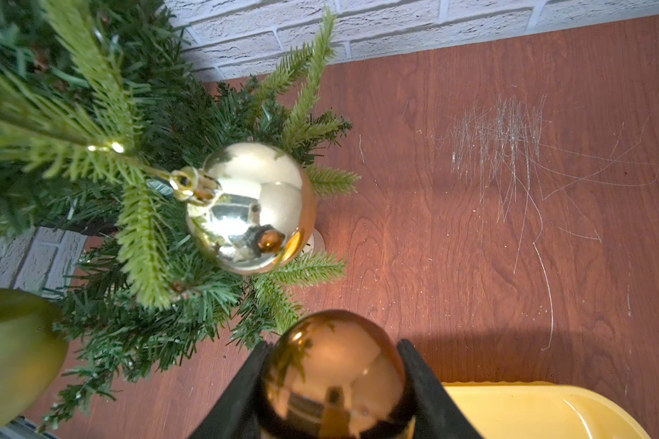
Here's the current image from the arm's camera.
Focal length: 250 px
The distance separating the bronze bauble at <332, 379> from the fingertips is 34 millimeters.
